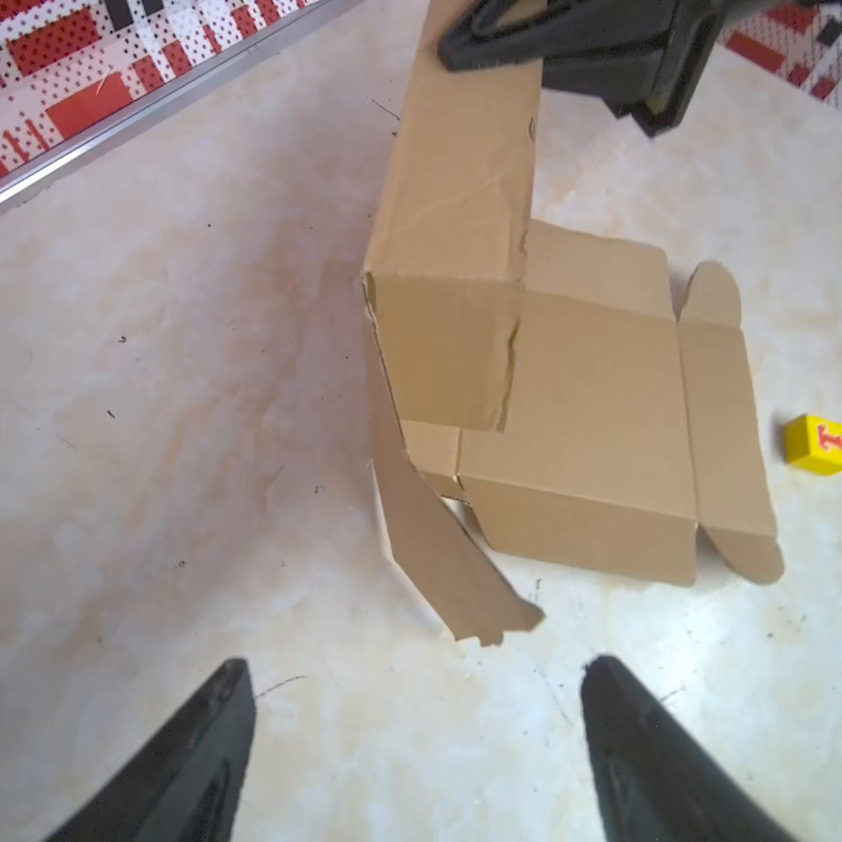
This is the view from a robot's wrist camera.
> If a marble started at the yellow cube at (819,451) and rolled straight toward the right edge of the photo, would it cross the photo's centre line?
no
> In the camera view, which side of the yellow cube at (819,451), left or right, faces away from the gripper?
right
